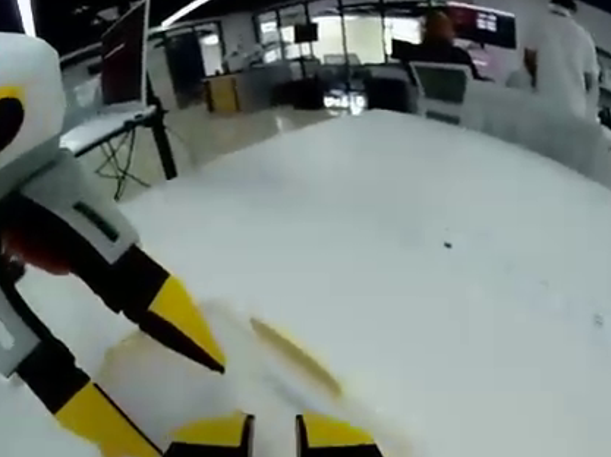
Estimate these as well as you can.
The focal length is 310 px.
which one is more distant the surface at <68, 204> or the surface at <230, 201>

surface at <230, 201>

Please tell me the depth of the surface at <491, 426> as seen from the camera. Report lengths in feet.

0.5

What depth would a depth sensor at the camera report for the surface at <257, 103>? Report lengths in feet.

15.9

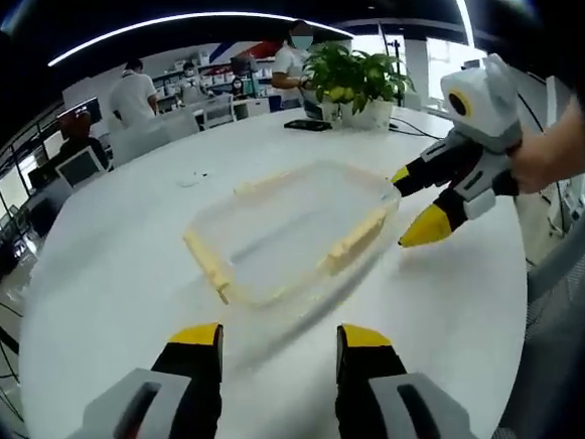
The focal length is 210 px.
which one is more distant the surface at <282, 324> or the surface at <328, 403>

surface at <282, 324>

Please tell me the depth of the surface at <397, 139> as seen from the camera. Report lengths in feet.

1.9

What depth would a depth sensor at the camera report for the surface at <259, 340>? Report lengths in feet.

0.5

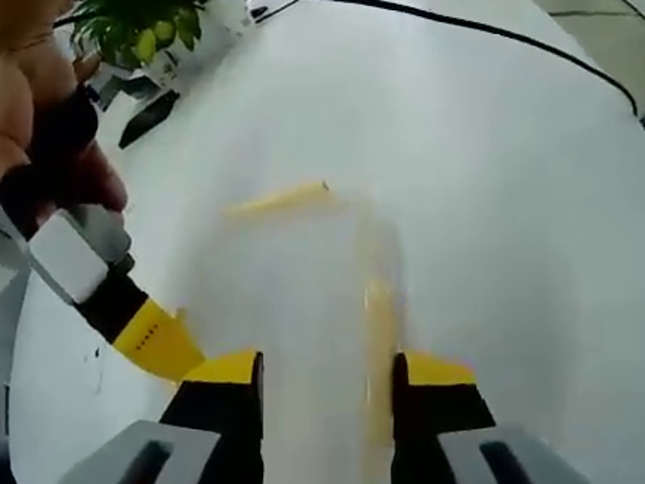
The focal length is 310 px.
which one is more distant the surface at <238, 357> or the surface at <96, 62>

surface at <96, 62>

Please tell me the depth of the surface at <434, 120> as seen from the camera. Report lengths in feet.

0.8

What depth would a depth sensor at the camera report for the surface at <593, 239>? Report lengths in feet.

0.5

